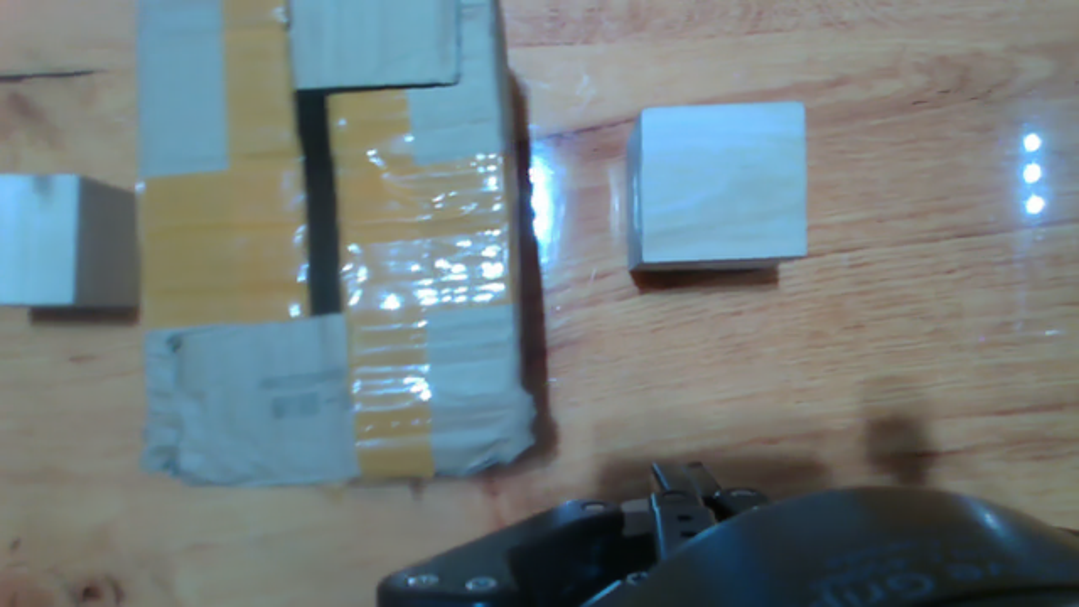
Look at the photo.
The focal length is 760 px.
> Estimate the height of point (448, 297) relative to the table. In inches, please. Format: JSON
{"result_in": 4.5}
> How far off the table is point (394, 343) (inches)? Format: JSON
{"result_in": 4.6}
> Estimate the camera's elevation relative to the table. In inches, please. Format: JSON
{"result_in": 13.4}
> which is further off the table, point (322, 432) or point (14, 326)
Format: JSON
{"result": "point (322, 432)"}
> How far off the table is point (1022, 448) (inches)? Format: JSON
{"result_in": 0.0}
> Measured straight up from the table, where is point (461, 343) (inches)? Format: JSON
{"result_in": 4.6}
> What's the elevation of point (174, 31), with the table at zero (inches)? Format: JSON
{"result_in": 4.5}
